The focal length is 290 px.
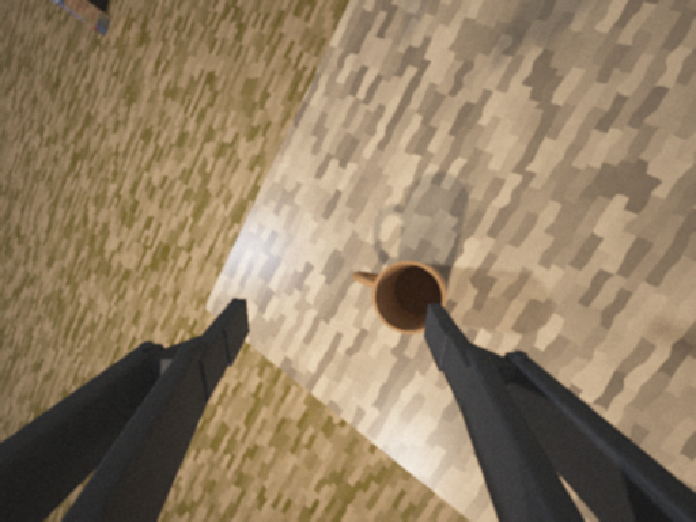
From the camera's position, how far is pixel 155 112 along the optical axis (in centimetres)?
165.3

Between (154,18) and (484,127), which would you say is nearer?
(484,127)

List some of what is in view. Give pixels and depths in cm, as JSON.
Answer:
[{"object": "mug", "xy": [405, 294], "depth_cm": 37.7}]

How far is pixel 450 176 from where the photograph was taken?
367 mm

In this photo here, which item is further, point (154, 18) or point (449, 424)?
point (154, 18)

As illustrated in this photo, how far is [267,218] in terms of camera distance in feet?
1.49

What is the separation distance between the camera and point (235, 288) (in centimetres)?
47.1

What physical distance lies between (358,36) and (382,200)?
24.3cm

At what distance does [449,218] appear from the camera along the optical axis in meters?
0.37

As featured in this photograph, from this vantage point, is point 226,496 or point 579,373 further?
point 226,496

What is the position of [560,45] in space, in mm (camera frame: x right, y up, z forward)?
(245, 248, 331)

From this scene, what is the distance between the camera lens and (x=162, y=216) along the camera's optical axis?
1.61m

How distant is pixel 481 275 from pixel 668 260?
0.574 ft

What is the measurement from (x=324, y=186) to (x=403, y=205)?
12.1cm

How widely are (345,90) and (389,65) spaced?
67mm

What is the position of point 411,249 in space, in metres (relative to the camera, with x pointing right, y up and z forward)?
(0.084, 0.015, 0.380)

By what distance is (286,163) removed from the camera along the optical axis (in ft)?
1.47

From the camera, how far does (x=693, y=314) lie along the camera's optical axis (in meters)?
0.29
